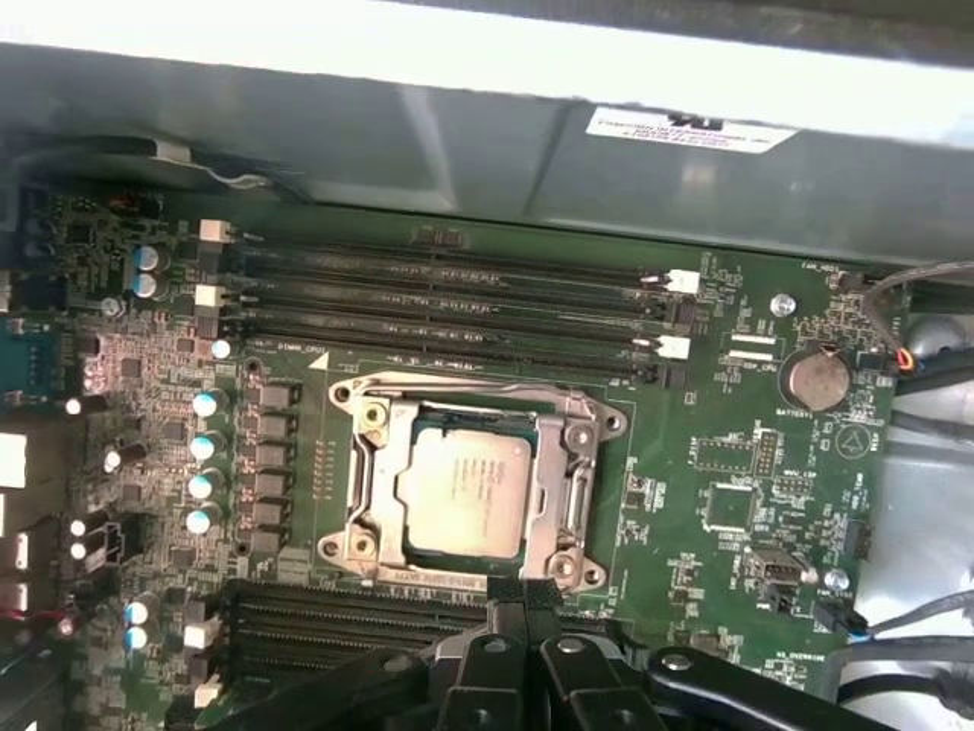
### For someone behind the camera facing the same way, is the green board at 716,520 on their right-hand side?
Yes.

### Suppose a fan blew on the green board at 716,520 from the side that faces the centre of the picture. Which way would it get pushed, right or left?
Right.

